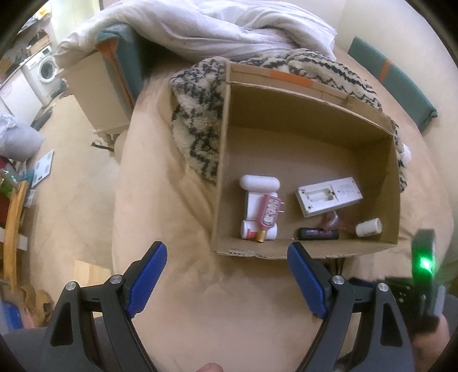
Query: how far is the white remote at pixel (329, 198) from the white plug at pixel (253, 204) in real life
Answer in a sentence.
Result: In the real scene, the white plug at pixel (253, 204) and the white remote at pixel (329, 198) are separated by 4.9 inches, point to point.
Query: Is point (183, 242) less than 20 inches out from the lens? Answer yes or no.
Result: Yes.
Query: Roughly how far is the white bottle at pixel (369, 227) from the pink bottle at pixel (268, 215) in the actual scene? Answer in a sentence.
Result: Taking depth into account, the white bottle at pixel (369, 227) and the pink bottle at pixel (268, 215) are 7.4 inches apart.
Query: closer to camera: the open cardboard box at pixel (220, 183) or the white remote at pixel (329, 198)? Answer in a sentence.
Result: The nearer to the camera, of the open cardboard box at pixel (220, 183) and the white remote at pixel (329, 198), is the open cardboard box.
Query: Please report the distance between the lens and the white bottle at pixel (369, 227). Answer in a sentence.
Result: From where the picture was taken, the white bottle at pixel (369, 227) is about 8.8 inches away.
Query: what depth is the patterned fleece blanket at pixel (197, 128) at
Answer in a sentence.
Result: From the viewpoint of this photo, the patterned fleece blanket at pixel (197, 128) is 10.3 inches away.
